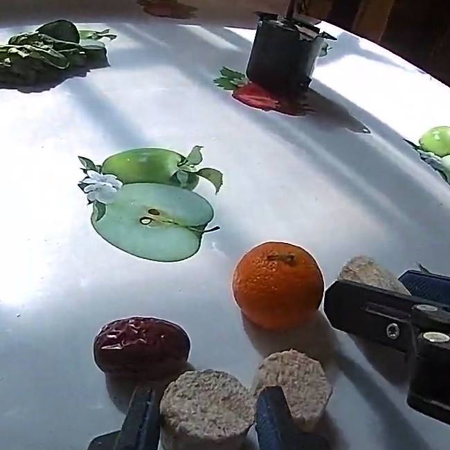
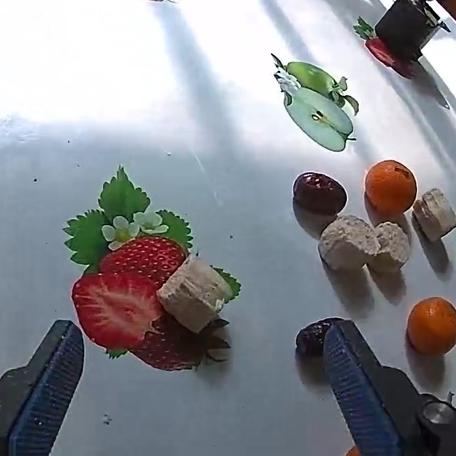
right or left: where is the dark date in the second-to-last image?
Left
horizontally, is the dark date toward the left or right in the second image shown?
Right
